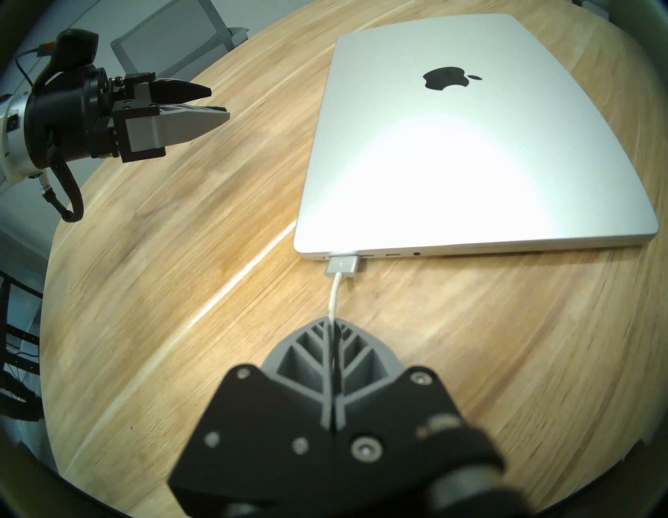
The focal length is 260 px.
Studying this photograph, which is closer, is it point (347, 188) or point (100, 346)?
point (347, 188)

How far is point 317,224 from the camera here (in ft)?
0.522

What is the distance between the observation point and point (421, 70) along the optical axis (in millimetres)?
202

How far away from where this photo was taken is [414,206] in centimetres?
14.3

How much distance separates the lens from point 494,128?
0.493 feet

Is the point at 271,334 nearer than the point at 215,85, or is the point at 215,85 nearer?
the point at 271,334

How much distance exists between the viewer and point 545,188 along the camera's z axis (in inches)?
4.81

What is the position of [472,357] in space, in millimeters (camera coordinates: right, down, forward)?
(69, 50, 114)

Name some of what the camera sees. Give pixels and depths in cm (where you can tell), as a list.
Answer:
- MacBook (469, 152): 14.8 cm
- charging cable (332, 299)
- plug (343, 265): 14.4 cm

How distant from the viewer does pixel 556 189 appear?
0.392 ft

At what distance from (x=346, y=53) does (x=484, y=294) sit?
284 millimetres

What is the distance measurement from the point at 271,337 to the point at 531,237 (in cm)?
15.2

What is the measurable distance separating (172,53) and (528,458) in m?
1.474

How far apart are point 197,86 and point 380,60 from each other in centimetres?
19.1

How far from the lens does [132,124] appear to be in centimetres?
14.9

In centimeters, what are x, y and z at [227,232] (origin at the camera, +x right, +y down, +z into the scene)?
(-8.5, -1.8, 20.7)

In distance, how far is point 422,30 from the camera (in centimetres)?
23.9

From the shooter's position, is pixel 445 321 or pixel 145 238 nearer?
pixel 445 321
